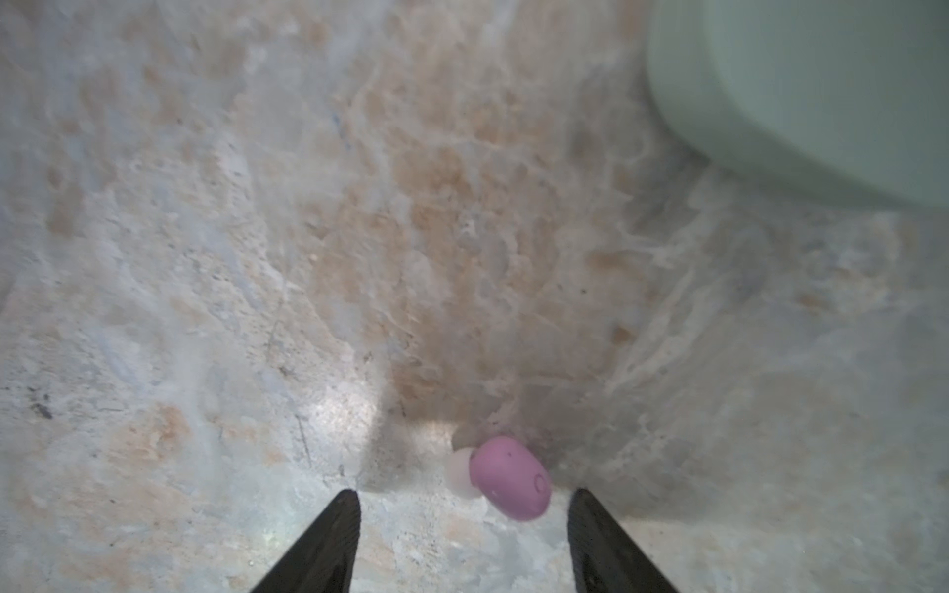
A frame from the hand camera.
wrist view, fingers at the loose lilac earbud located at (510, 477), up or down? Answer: Up.
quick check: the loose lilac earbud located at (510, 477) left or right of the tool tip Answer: Right.
